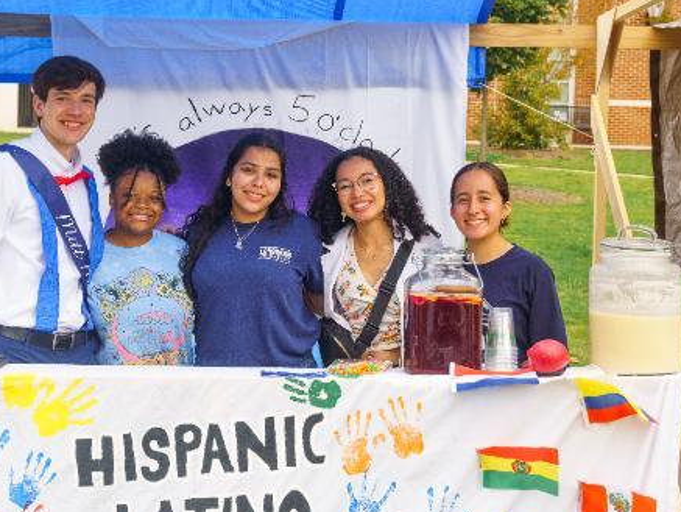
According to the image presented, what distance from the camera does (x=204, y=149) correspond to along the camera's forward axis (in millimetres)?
5400

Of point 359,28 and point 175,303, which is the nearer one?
point 175,303

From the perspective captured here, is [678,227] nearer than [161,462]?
No

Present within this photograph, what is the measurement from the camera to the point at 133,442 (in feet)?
11.1

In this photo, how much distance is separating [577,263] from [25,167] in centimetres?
870

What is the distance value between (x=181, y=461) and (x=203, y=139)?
2233mm

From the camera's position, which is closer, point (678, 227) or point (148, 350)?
point (148, 350)

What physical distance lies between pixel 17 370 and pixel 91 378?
0.19m

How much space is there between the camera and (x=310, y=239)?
406cm

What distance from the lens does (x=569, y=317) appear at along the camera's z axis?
10829 mm

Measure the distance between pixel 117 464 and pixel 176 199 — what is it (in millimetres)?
1983

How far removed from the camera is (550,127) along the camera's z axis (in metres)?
19.1

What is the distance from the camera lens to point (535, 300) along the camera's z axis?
3.81 m

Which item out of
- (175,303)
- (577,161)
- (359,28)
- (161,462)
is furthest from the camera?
(577,161)

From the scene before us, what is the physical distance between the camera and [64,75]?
408 centimetres

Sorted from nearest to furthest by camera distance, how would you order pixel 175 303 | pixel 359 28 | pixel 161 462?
1. pixel 161 462
2. pixel 175 303
3. pixel 359 28

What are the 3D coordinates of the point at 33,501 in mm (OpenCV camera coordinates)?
(-756, 605, 3350)

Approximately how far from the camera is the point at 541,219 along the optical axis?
13774 mm

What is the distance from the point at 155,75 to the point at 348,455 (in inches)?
94.5

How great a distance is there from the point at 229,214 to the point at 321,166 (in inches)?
53.7

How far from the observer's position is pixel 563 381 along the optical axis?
350 cm

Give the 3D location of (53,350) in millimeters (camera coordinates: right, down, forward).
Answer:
(-821, 270, 3907)

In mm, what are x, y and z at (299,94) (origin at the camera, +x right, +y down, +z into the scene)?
(-161, -638, 5459)
